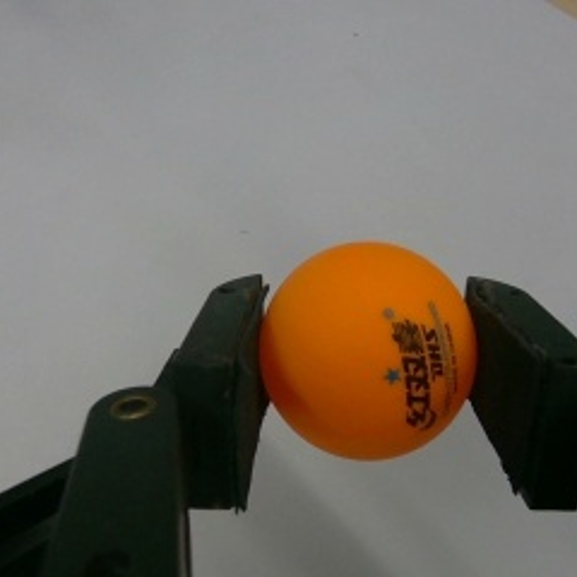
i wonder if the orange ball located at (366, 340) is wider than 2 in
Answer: No
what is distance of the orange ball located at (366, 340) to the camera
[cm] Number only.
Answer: 7.4
